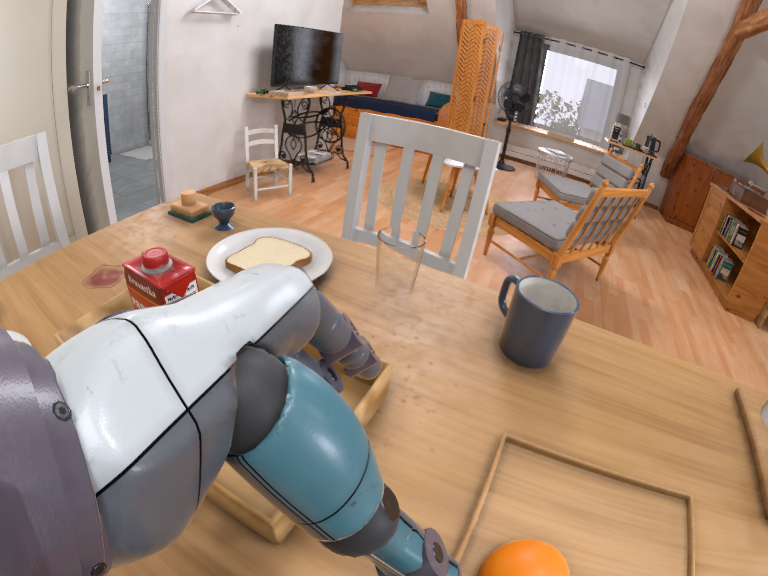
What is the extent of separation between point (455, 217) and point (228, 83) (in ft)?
8.236

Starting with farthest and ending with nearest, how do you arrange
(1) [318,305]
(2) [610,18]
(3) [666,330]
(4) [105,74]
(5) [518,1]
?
(5) [518,1]
(2) [610,18]
(4) [105,74]
(3) [666,330]
(1) [318,305]

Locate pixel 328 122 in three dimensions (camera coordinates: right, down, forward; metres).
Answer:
(-0.536, -1.600, 3.499)

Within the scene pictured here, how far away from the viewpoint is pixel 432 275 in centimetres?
62.7

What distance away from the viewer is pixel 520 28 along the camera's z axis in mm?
4668

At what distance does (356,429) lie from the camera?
105 millimetres

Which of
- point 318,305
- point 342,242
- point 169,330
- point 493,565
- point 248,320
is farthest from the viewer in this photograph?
point 342,242

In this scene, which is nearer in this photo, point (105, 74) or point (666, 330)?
point (666, 330)

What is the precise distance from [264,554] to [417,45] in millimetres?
5558

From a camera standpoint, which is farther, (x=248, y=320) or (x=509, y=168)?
(x=509, y=168)

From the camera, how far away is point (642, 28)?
3408mm

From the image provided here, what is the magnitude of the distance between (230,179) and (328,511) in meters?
3.319

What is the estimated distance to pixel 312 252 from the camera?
2.050 feet

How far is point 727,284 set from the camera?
8.163 feet

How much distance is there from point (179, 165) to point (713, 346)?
12.718ft

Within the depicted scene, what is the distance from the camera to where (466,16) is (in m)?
3.704

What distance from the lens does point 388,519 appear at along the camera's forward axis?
10.8 centimetres

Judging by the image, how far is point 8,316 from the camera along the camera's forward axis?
390 millimetres

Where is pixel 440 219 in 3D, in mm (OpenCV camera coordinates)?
(422, -512, 2851)

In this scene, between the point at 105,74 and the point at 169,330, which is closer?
the point at 169,330

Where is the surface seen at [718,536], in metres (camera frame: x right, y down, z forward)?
(0.357, 0.265, 0.242)

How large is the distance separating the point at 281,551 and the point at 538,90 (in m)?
6.197

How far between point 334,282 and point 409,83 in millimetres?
5466
